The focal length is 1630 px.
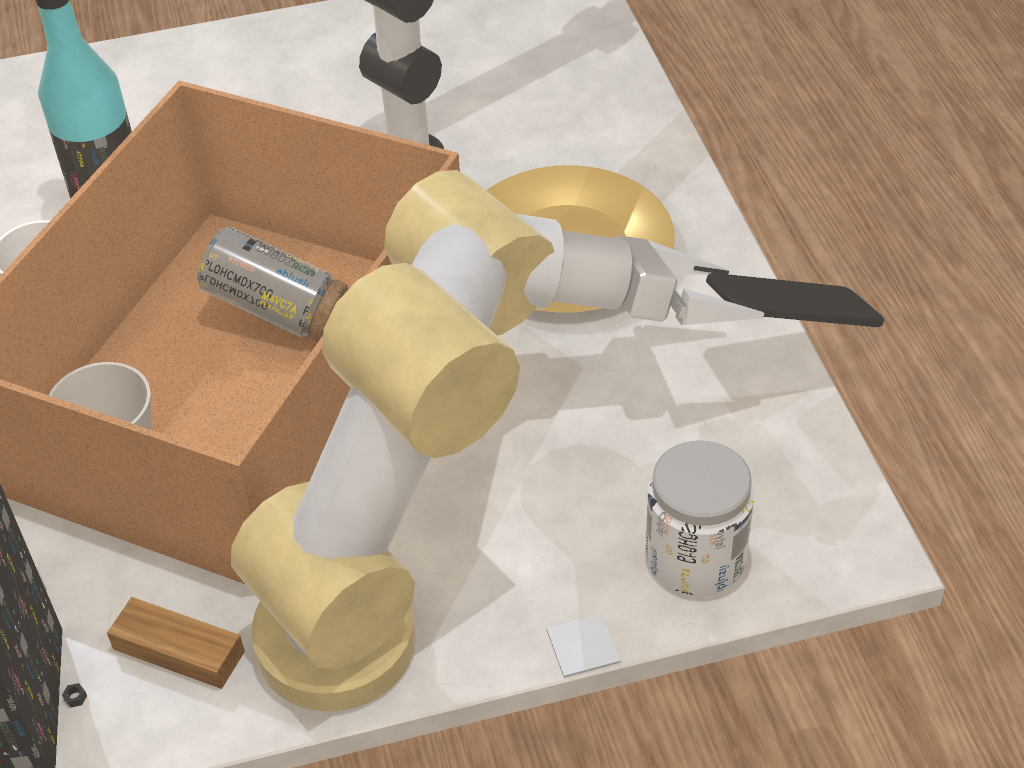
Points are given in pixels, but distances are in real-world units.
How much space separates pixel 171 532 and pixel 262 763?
0.710ft

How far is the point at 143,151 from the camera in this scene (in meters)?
1.545

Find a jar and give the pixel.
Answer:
(699, 517)

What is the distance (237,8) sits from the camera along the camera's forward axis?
3582mm

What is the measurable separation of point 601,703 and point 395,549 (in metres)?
1.052

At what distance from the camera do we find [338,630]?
48.20 inches

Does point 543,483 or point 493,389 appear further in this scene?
point 543,483

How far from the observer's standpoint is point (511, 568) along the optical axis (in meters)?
1.384

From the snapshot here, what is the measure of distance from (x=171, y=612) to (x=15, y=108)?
2.491 feet

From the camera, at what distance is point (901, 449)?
8.782 feet

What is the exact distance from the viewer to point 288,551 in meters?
1.227

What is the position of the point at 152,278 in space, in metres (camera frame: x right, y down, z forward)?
(-0.359, -0.105, 1.625)

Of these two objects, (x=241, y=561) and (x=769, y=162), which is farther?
(x=769, y=162)

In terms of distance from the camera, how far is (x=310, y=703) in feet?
4.219

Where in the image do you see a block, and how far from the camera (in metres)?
(176, 642), 1.315 metres

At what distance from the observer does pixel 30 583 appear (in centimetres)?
126.6

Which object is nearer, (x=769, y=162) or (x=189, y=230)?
(x=189, y=230)

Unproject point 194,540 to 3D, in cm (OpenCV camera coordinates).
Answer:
(-26.6, 13.1, 136.4)

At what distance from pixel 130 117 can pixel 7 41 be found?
1.893m
